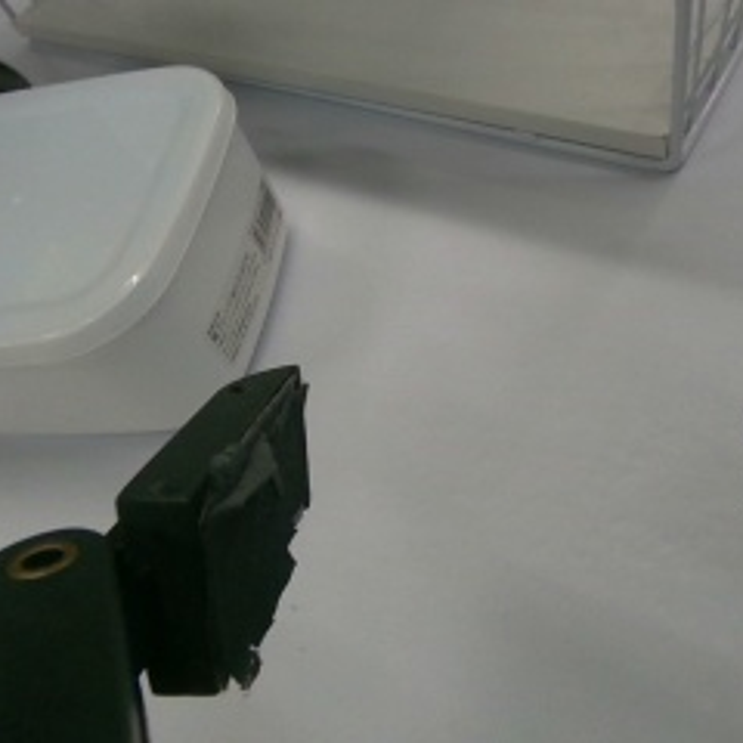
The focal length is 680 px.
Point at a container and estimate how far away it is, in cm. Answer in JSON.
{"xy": [47, 270], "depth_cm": 18.1}
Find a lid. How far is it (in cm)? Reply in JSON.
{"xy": [7, 255], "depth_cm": 18.8}
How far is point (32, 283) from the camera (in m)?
0.18
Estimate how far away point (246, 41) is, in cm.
32.3
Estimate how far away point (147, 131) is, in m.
0.21
